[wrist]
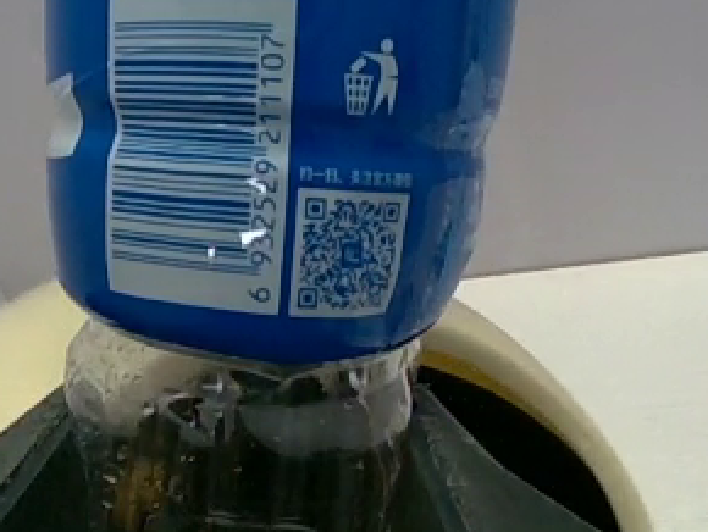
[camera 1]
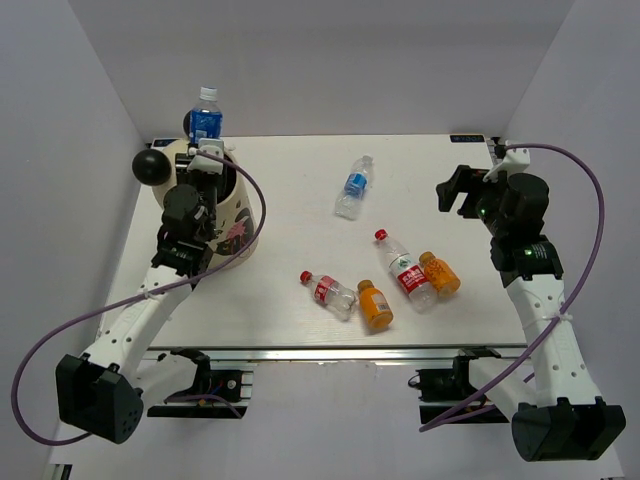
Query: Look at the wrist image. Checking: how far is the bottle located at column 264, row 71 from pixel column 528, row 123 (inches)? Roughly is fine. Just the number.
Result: 20
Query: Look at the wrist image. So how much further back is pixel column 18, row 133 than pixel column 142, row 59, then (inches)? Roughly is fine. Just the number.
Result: 20
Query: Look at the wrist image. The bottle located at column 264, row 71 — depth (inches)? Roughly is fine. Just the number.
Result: 4
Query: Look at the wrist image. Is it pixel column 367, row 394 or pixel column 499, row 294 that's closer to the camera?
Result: pixel column 367, row 394
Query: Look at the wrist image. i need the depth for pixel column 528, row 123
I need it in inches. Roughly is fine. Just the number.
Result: 23
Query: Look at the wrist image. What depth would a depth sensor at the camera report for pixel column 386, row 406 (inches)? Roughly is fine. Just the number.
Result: 5
